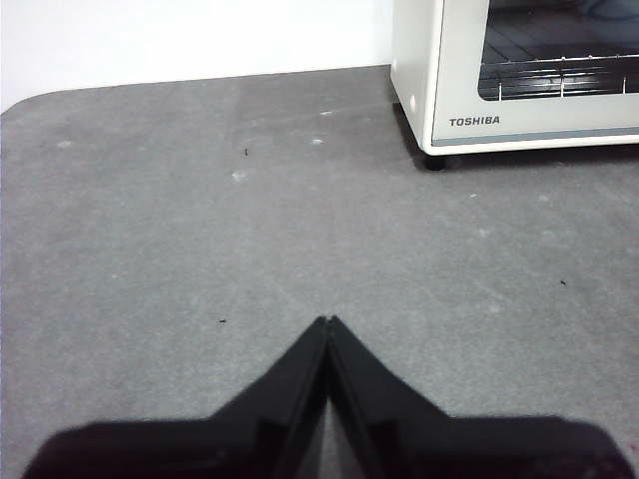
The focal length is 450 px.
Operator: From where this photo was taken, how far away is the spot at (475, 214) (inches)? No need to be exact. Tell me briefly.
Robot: 14 inches or so.
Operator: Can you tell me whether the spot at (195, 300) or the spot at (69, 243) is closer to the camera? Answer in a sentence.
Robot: The spot at (195, 300) is the nearer one.
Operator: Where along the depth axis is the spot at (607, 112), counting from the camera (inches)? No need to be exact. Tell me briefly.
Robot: Close to 15 inches.
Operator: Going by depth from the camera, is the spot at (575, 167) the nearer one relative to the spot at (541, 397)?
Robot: no
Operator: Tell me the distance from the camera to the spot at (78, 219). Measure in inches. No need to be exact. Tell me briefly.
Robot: Roughly 15 inches from the viewpoint.
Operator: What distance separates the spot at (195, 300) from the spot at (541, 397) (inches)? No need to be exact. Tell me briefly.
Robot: 8 inches
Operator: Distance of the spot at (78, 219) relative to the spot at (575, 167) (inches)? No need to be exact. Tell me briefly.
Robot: Best guess: 17 inches.
